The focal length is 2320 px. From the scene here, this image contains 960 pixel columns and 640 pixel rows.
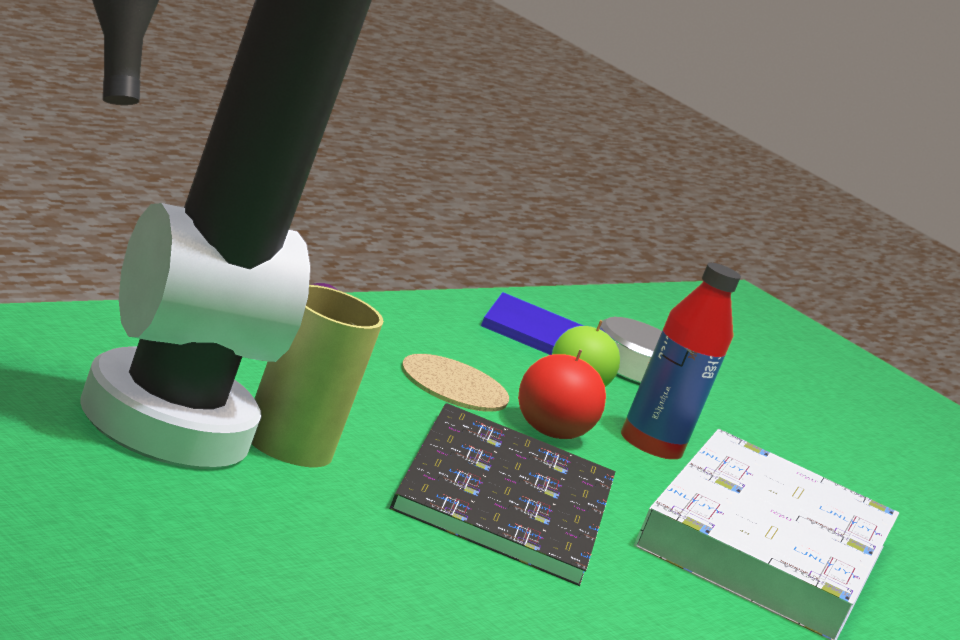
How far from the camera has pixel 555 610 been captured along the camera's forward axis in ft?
5.273

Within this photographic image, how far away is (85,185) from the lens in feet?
14.450

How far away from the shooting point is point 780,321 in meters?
2.493

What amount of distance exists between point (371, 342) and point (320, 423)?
0.069 m

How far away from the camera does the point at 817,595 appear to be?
68.11 inches

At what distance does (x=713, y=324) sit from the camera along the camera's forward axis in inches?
76.08

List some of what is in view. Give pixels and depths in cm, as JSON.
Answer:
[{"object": "tile", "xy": [526, 323], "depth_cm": 214.2}, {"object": "book", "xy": [507, 493], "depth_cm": 173.6}]

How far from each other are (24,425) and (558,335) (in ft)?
2.246

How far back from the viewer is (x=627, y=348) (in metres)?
2.112

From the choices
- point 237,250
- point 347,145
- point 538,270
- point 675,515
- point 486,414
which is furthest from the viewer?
point 347,145

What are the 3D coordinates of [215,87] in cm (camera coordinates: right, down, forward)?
(-61.3, -53.9, 538.4)

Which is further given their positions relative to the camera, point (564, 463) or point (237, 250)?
point (564, 463)

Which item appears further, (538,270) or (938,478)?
(538,270)

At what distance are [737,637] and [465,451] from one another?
0.259 meters

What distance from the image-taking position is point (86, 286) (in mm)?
3920

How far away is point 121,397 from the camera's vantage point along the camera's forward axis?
5.232ft

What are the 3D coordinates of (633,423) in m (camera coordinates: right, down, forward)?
(0.130, 0.088, 1.970)

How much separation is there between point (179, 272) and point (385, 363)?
407 millimetres
